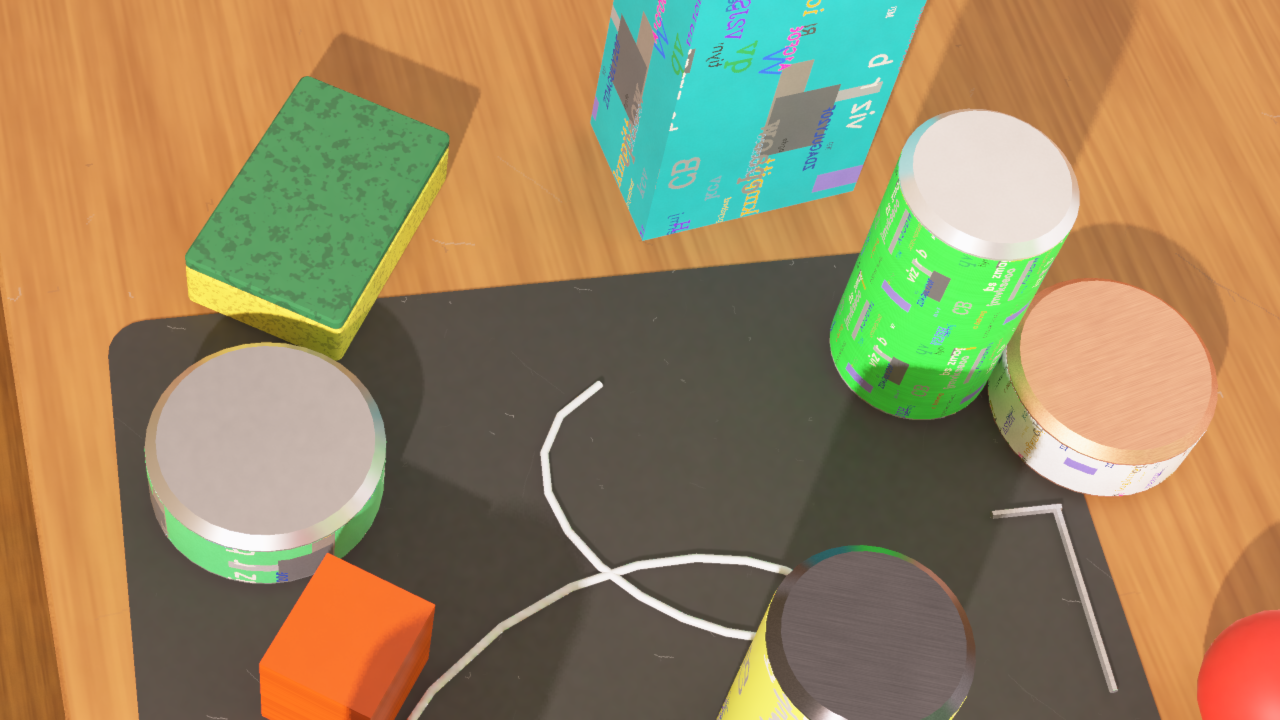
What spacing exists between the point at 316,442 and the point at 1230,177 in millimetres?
427

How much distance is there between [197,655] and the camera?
2.365 feet

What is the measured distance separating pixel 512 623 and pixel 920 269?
0.19 meters

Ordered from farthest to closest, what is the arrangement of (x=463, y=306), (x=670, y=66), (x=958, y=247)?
(x=463, y=306) > (x=670, y=66) > (x=958, y=247)

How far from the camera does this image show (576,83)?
0.88 meters

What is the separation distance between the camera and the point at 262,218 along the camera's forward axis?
30.86 inches

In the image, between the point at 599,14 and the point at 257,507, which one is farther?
the point at 599,14

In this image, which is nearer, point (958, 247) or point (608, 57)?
point (958, 247)

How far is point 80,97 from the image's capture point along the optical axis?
33.02 inches

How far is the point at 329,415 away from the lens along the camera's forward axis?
73.8 centimetres

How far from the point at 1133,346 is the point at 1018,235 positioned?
11.5 centimetres

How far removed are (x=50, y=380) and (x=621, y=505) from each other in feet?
0.72

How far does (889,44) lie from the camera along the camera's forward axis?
782 millimetres

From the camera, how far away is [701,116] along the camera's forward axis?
77.7cm

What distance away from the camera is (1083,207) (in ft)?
2.89

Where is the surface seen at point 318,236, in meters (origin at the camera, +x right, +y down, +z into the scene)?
(-0.123, -0.047, 0.783)

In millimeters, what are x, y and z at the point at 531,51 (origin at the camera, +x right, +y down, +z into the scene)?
(-47, -133, 884)
